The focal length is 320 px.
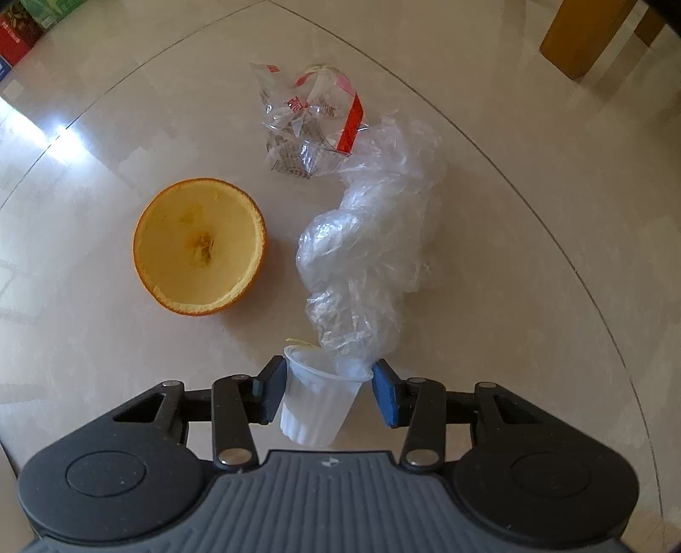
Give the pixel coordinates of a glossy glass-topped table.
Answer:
(531, 297)

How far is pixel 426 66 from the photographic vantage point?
0.207 meters

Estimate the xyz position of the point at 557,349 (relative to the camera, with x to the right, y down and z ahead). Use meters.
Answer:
(0.146, 0.038, 0.165)

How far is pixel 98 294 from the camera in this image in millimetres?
180

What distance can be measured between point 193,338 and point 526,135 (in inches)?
11.09

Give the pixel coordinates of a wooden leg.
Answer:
[583,33]

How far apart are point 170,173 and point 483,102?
0.247 m

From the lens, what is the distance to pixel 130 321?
0.178 metres

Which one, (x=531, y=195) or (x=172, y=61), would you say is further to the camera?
(x=172, y=61)

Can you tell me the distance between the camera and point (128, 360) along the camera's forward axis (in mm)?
173

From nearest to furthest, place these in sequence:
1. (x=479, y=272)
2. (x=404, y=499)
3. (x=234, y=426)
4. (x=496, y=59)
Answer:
(x=404, y=499)
(x=234, y=426)
(x=479, y=272)
(x=496, y=59)

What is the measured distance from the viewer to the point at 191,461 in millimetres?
53

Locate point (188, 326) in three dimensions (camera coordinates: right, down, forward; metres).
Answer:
(-0.088, 0.021, 0.177)

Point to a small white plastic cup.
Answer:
(317,403)

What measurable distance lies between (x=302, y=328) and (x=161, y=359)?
9.2cm

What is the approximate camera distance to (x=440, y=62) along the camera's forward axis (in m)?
0.209

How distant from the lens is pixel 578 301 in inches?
6.67

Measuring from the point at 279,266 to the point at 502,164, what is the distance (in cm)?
16.9

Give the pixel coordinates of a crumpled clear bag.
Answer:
(365, 238)

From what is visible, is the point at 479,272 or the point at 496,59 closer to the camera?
the point at 479,272

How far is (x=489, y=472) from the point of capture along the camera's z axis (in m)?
0.049
